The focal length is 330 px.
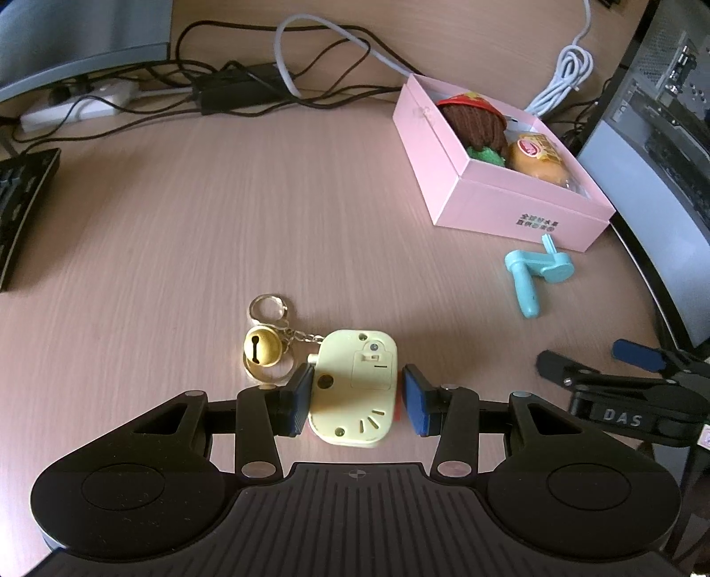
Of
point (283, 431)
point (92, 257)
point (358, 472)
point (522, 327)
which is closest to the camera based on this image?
point (358, 472)

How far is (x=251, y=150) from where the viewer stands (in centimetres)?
27.1

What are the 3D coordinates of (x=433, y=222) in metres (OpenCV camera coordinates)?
(0.063, -0.061, 0.265)

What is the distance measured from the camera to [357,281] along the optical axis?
0.213 m

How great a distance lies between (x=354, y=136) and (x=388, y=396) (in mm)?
279

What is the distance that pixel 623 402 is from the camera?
12.2cm

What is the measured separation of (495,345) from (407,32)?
37.9cm

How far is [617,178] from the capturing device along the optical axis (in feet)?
1.082

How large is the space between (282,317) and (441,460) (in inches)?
5.38

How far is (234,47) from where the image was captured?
30.5 cm

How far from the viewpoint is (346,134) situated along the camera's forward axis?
31.9cm

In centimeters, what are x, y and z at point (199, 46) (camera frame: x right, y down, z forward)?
(-19.2, -30.6, 29.1)

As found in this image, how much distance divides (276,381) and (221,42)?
0.394 meters

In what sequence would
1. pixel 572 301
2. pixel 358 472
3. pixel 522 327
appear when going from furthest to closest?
pixel 572 301
pixel 522 327
pixel 358 472

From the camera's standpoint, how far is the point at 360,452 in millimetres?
153

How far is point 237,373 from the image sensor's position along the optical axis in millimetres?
162

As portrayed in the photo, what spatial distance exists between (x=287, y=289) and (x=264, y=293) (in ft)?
0.047

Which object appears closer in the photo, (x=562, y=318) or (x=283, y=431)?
(x=283, y=431)

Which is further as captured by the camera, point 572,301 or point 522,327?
point 572,301

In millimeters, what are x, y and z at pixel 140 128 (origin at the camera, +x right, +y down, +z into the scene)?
(-225, -176, 265)

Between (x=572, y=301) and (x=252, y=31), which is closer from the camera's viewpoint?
(x=572, y=301)

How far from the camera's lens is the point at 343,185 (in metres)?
0.266

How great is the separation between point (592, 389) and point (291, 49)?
0.445 m
